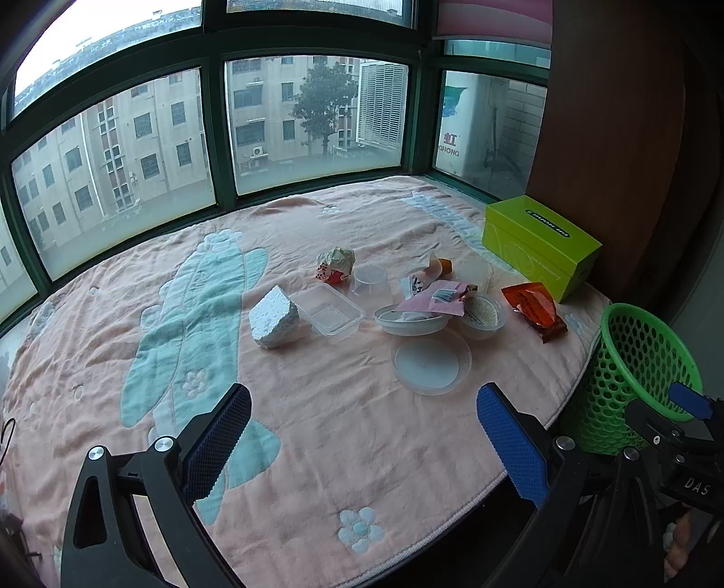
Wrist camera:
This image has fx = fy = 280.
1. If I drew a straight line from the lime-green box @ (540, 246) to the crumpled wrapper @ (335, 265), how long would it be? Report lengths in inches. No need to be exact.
Around 13 inches.
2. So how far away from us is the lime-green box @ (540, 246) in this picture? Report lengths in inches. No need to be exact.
Approximately 15 inches.
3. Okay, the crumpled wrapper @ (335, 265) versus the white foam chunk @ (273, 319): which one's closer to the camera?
The white foam chunk is closest.
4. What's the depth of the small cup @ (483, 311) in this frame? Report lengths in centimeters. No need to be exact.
The camera is 34 centimeters from the small cup @ (483, 311).
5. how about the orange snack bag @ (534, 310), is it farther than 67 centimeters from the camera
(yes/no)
No
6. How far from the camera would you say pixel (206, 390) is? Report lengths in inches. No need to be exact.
The camera is 11 inches from pixel (206, 390).
